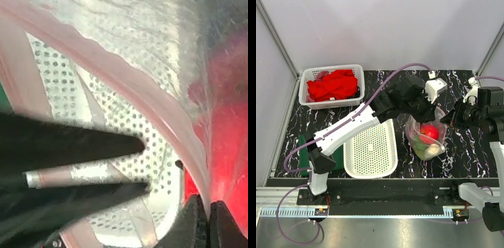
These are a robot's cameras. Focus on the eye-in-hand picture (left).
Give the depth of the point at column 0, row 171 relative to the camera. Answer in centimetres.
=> 13.0 centimetres from the camera.
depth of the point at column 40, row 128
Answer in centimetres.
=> 14.8 centimetres or so.
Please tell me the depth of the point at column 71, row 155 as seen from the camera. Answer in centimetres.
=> The camera is 14.4 centimetres from the point at column 71, row 155.
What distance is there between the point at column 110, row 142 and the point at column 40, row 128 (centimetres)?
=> Close to 2.4 centimetres.
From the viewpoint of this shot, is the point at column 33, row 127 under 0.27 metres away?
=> yes
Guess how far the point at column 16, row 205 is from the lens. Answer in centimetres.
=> It's roughly 12.9 centimetres from the lens.
